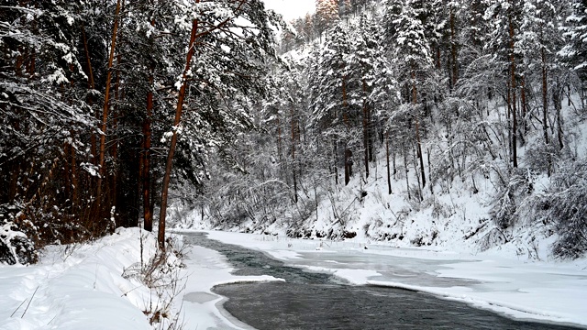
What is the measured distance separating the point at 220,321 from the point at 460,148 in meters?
21.4

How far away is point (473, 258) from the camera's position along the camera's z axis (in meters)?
16.0

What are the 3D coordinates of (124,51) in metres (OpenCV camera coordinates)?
(-5.87, -3.93, 13.22)

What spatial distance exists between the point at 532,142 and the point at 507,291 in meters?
16.0

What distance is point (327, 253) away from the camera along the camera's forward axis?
19.5 m

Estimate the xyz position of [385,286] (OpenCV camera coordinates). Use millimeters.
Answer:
(2614, 3446, 10812)

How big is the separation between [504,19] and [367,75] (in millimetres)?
11237

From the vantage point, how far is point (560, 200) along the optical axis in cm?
1367

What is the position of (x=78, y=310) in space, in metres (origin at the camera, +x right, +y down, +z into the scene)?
(-1.93, 1.30, 3.42)

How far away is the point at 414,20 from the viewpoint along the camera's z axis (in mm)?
25641

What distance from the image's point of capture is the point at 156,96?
14.3m

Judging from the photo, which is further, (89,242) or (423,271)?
(423,271)

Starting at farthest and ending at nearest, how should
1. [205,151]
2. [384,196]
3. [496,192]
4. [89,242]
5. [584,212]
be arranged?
[384,196] → [496,192] → [205,151] → [584,212] → [89,242]

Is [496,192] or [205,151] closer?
[205,151]

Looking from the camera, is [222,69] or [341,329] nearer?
[341,329]

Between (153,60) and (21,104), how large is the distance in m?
6.71

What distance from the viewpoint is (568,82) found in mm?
20312

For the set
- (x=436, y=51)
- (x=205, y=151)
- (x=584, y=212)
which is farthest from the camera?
(x=436, y=51)

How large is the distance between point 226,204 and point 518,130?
32.9 metres

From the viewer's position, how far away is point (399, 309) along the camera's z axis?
322 inches

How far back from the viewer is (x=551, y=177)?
54.6 feet

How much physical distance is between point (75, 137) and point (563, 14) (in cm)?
2675

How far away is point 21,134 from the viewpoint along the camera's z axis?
7.69 meters
